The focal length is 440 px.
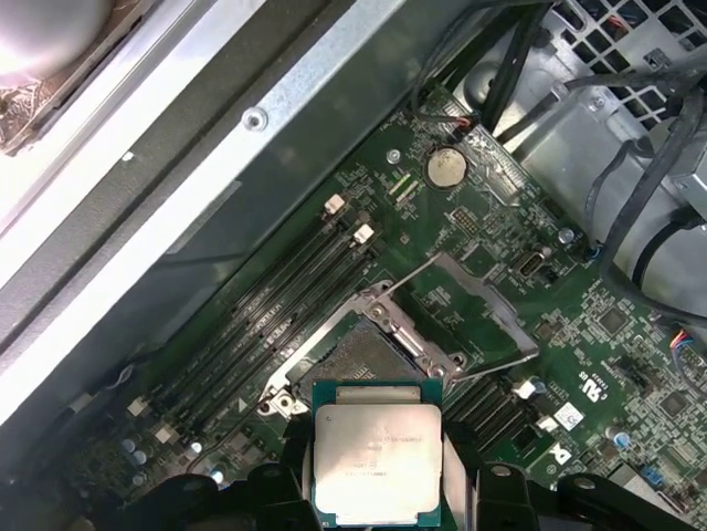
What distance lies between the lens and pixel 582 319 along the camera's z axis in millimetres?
237

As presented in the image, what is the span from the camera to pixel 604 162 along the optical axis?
24.4cm

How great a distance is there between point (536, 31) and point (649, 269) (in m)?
0.146

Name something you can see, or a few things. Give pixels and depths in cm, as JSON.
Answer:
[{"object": "socket", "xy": [354, 360], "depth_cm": 23.8}, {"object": "cpu", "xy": [378, 459], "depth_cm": 14.2}]

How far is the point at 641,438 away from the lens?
241 mm

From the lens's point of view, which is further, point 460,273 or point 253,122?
point 460,273

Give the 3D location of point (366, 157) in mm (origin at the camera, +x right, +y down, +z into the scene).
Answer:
(7, -60, 232)

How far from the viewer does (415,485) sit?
14.3 cm

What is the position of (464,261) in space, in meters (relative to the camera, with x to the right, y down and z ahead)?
(0.060, -0.005, 0.236)

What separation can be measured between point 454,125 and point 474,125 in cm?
1.6

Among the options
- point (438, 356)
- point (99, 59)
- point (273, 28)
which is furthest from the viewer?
point (99, 59)

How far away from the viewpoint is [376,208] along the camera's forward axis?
0.770 ft

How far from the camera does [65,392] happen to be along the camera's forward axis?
167 mm

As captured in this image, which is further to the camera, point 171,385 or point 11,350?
point 171,385

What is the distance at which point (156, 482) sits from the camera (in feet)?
0.819

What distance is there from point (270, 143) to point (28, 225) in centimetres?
24.8

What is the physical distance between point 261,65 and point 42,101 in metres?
0.244

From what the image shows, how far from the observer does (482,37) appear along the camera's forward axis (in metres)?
0.240
